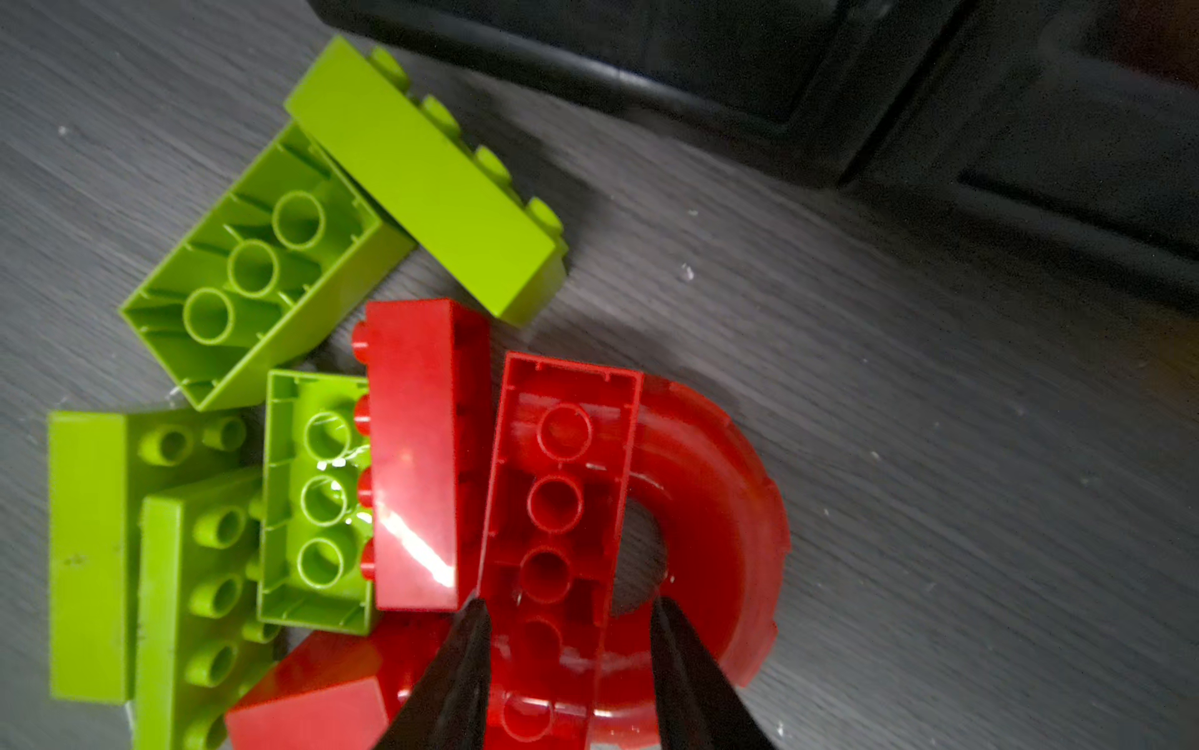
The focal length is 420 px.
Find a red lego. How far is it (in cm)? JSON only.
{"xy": [422, 345], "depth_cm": 9.1}
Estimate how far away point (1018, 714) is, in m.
0.114
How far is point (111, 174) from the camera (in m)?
0.127
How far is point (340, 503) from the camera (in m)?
0.117
